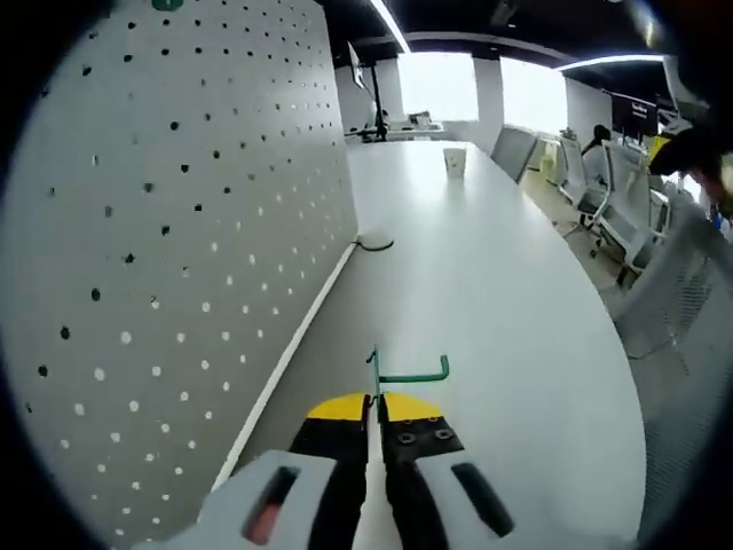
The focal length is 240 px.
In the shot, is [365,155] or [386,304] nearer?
[386,304]

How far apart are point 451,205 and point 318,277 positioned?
1.071 ft

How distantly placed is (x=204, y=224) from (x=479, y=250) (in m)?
0.321

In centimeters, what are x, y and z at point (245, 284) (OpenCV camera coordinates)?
(-8.7, 0.3, 15.5)

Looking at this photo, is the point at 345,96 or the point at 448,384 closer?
the point at 448,384

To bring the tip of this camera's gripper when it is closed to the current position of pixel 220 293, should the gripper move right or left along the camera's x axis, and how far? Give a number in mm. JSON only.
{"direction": "left", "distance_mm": 92}

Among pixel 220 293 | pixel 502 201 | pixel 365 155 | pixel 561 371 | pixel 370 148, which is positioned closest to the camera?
pixel 220 293

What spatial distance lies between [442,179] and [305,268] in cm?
54.1

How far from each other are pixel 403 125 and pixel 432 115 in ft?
5.917

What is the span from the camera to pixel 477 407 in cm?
15.1

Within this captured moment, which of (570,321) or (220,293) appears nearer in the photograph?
(220,293)

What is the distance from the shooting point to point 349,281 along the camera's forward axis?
0.962 ft

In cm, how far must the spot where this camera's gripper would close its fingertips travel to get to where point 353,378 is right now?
7.1

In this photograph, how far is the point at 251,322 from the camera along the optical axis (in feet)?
0.532

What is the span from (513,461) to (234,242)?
242 millimetres

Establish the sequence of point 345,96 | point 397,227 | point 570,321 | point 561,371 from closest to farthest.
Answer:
point 561,371 → point 570,321 → point 397,227 → point 345,96

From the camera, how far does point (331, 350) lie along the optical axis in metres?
0.214

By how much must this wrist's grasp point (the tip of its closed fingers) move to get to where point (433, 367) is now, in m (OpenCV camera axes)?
(0.055, 0.021, 0.063)

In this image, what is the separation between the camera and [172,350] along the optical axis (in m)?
0.095

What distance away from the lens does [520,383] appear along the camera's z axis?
157 millimetres

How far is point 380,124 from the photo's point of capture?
1.777 metres

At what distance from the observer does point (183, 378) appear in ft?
0.328

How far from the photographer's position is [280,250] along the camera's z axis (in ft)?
0.629

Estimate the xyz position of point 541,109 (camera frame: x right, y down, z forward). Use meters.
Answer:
(3.784, -3.773, 3.315)

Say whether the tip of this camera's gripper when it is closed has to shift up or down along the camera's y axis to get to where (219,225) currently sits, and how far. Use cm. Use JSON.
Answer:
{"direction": "up", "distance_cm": 8.4}

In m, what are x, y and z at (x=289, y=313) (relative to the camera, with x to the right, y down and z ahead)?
(-0.074, 0.030, 0.211)

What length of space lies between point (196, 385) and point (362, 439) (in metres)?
0.112
